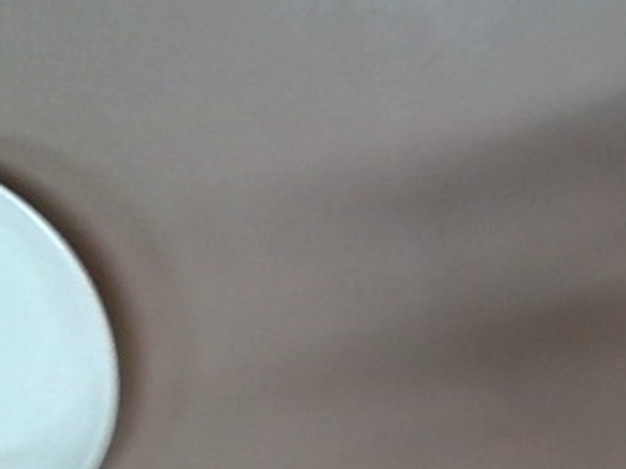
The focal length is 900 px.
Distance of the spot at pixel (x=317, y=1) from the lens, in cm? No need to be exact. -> 39 cm
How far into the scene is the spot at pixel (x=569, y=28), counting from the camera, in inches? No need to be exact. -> 14 in
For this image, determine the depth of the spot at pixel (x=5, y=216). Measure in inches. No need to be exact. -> 17 in
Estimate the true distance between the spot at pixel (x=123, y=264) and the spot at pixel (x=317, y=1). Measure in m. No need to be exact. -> 0.15 m
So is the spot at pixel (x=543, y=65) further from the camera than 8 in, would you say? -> Yes
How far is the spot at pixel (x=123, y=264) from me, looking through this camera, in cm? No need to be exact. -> 44 cm
